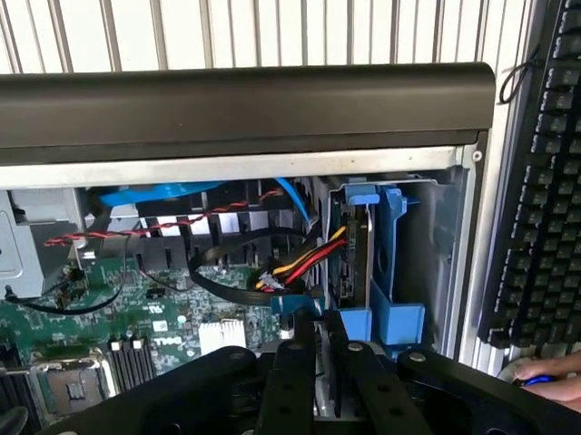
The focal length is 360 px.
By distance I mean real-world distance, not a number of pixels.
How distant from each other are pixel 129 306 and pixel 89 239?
0.187m

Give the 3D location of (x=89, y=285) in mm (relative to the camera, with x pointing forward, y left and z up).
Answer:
(339, 192, -62)

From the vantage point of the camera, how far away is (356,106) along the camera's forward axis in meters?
0.161

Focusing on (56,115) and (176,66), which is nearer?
(56,115)

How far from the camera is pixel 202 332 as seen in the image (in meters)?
0.352

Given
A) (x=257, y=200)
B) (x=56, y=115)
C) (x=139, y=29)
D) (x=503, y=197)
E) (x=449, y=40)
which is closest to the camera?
(x=56, y=115)

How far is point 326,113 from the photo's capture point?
0.161 meters

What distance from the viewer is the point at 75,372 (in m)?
0.360

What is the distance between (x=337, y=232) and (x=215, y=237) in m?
0.104

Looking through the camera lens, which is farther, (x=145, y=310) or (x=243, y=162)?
(x=145, y=310)

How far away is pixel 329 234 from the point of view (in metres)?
0.207

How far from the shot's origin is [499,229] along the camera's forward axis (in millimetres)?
378

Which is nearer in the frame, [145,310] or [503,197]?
[145,310]

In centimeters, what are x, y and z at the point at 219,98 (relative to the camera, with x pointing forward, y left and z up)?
(15.6, 3.1, 5.4)

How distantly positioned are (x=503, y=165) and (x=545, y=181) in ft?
0.147

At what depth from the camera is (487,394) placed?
84 millimetres

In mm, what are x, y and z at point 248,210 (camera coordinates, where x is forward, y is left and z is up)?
(243, 28, 7)

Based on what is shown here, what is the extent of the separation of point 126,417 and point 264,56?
0.995ft

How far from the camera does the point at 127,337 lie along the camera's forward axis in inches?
14.07

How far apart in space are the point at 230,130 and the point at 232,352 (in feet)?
0.318

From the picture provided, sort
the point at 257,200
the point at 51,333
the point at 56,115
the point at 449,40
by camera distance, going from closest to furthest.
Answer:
1. the point at 56,115
2. the point at 257,200
3. the point at 449,40
4. the point at 51,333

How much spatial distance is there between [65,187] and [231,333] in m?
0.237

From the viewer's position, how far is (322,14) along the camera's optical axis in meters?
0.306
